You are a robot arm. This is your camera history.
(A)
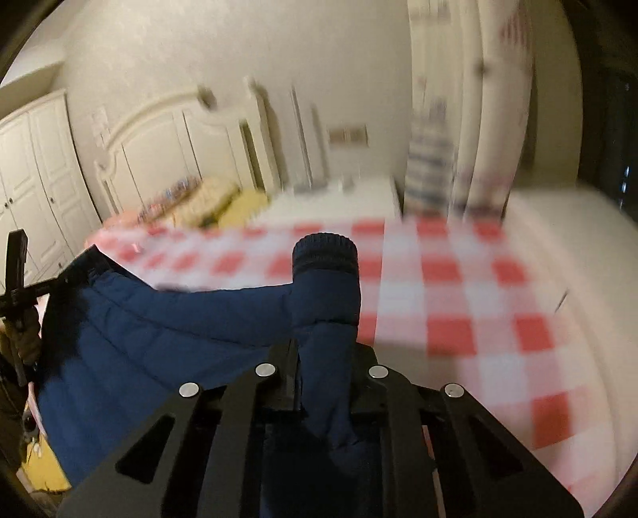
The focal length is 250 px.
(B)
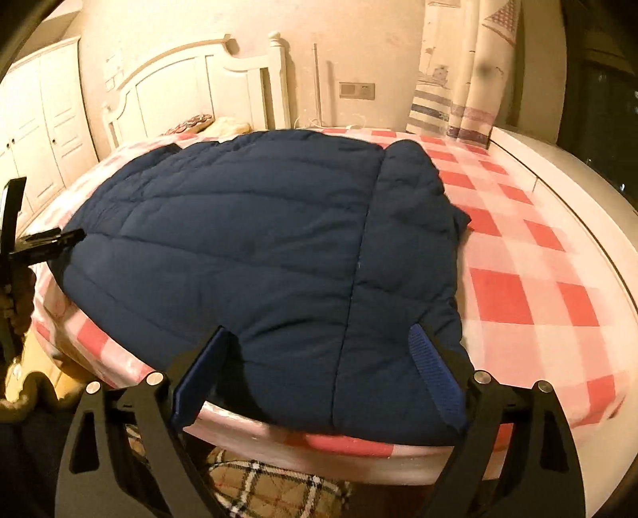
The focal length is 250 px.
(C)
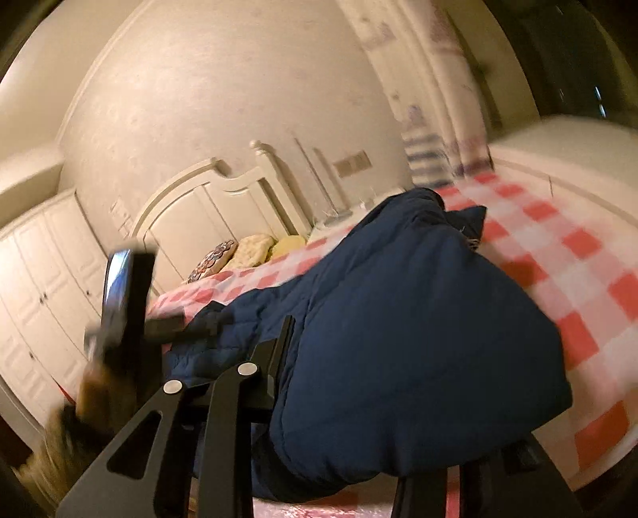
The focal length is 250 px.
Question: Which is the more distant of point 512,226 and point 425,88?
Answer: point 425,88

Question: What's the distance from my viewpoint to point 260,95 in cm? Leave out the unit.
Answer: 101.3

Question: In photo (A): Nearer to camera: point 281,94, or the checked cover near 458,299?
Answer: checked cover near 458,299

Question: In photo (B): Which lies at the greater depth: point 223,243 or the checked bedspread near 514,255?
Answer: checked bedspread near 514,255

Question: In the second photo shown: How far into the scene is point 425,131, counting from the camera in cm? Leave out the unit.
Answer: 76.0

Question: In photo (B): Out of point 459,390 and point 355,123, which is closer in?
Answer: point 459,390

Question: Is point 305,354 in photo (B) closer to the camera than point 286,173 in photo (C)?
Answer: Yep

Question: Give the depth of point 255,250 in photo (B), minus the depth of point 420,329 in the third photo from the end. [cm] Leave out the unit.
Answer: -9.8

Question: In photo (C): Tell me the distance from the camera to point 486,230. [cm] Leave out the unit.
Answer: 30.6

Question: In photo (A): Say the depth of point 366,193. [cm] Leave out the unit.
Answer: 90.6

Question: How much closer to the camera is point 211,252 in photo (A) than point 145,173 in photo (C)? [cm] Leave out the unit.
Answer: 83.3

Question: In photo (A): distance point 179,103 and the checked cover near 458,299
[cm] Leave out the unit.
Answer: 137.2

